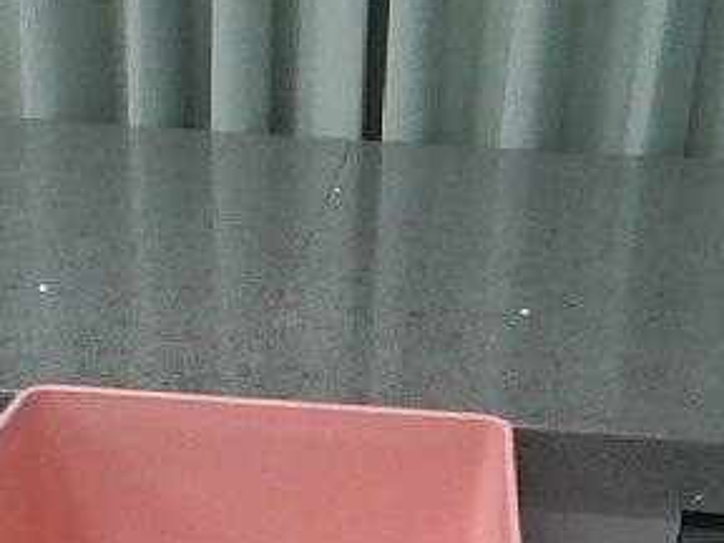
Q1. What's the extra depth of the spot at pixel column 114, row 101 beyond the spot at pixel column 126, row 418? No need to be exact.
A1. 668 mm.

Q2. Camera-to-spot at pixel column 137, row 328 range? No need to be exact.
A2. 715 mm.

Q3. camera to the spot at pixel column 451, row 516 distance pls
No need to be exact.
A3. 608 mm.

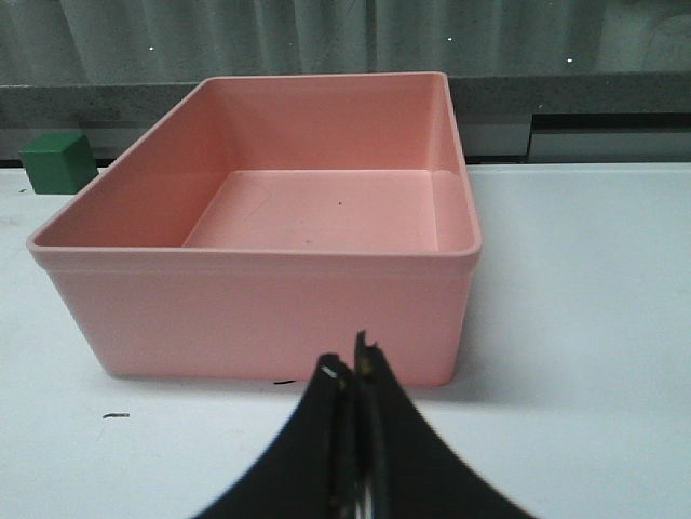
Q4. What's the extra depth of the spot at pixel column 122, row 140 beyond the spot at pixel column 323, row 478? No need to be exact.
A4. 534 mm.

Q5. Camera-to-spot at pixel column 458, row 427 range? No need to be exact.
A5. 298 mm.

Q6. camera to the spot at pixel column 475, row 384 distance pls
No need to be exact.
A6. 324 mm.

